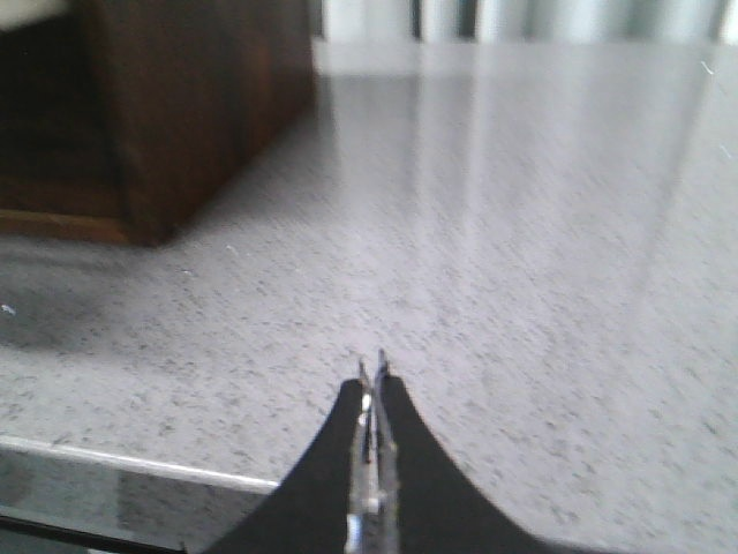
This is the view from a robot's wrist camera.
Say how much deeper the point at (554, 174) sits than the point at (421, 229). Answer in centimetres.
Answer:
4.9
The point at (44, 276) is how far from the camera, in centimetres?
Answer:
27.8
How far off is the point at (659, 498) from whoever took this picture, in centimetres?
Answer:
16.6
Depth check: which is nearer the camera, the point at (63, 299) or the point at (543, 211)?
Answer:
point at (63, 299)
Is the point at (654, 289) in excess of 20 centimetres from the lens? (Y/N)
Answer:
Y
Estimate the real-world distance between the point at (659, 498) and the point at (554, 174). Answer in centimetres.
Answer:
22.5
How far is it from the point at (421, 229) over to the point at (654, 289), in centimetres?
Answer:
11.5
